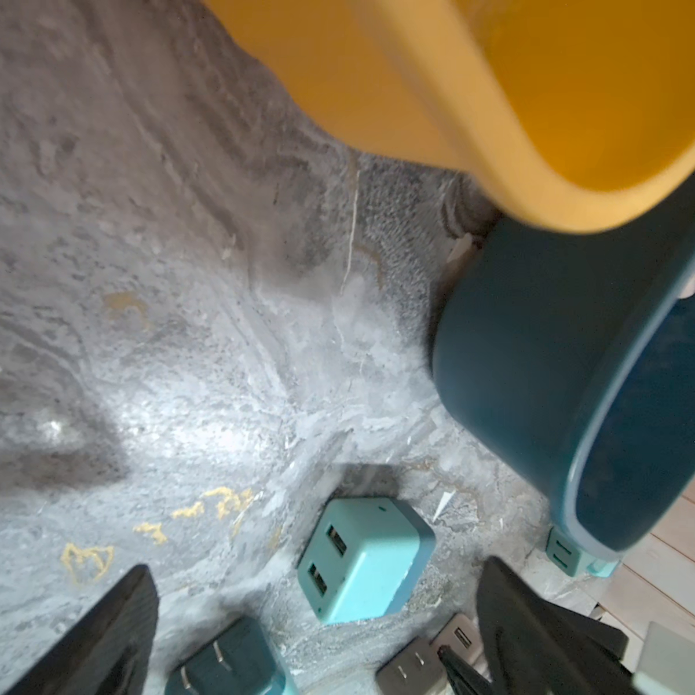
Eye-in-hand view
The distance separating the teal plug @ column 370, row 546 from the fingertips is 0.055 m.
For the tool tip to get to the yellow bin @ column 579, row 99, move it 0.057 m right, 0.096 m up and 0.037 m forward.
